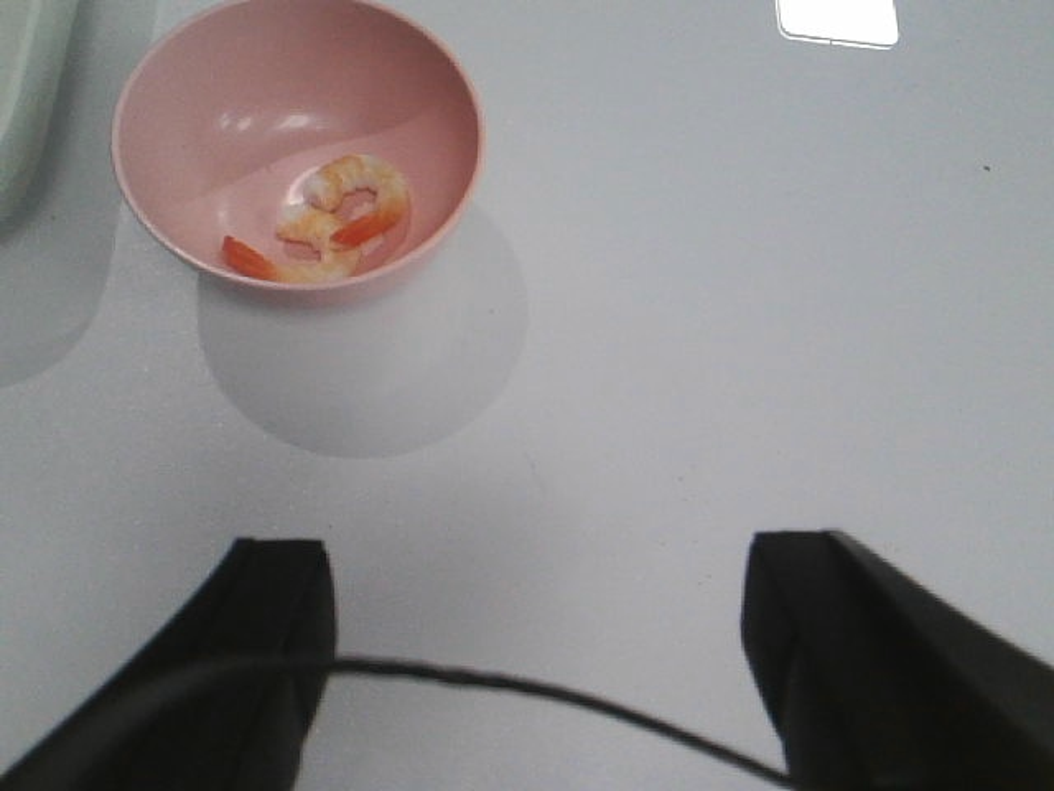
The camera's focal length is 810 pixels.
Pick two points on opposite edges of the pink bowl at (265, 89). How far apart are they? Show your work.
Real size ≈ 13.2 cm
Edges: (112, 147), (481, 147)
Apparent size = 481 - 112 = 369 px
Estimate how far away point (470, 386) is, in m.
0.337
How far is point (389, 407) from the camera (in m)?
0.329
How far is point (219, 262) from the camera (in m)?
0.321
